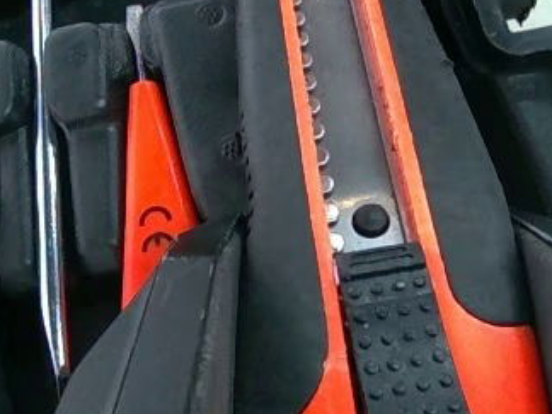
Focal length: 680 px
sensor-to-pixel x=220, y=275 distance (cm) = 9
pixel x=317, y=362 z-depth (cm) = 9
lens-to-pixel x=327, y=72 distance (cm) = 12
